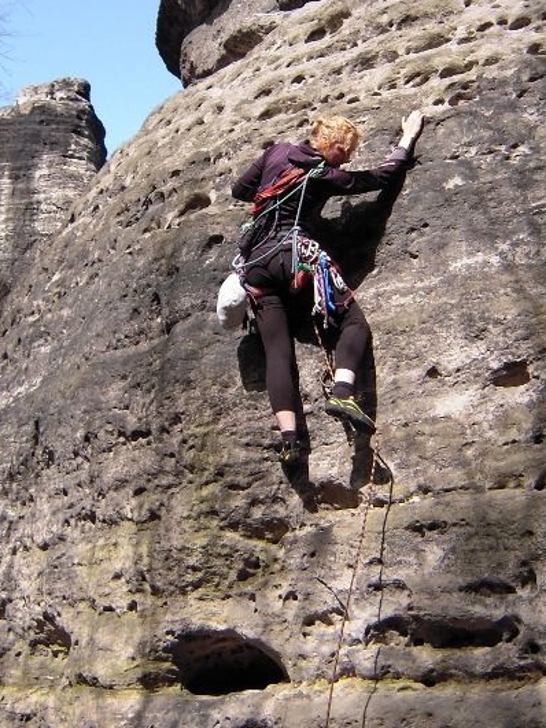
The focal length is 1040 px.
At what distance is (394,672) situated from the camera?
3605 millimetres

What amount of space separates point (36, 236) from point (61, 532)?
1667cm

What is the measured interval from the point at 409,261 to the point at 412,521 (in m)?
1.10

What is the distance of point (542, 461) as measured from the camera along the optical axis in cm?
364

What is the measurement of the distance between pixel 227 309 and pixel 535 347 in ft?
4.12

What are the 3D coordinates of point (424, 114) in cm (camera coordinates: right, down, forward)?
(66, -110, 453)

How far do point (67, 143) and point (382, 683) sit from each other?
65.5ft

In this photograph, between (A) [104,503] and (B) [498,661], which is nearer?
(B) [498,661]

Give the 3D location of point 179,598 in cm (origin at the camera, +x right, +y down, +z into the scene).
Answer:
(-39, 96, 428)

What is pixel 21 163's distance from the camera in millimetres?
22068

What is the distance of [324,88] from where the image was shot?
5.06m

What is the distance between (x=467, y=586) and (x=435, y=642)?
229 millimetres

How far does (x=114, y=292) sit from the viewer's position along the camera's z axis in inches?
208

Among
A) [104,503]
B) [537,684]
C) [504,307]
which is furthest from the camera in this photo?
[104,503]

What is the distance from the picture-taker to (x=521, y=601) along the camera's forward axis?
3455 mm

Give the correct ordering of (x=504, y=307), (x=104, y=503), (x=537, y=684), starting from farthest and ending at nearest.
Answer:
(x=104, y=503) → (x=504, y=307) → (x=537, y=684)

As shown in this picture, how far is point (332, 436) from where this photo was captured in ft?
13.6

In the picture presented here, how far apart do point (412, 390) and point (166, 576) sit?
129 cm

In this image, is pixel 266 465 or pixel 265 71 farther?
pixel 265 71

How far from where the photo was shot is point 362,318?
410cm

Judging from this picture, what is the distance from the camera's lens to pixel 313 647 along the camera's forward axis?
3819mm

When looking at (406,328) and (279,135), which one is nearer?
(406,328)

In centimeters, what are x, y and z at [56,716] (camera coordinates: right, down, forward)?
(-97, 158, 470)
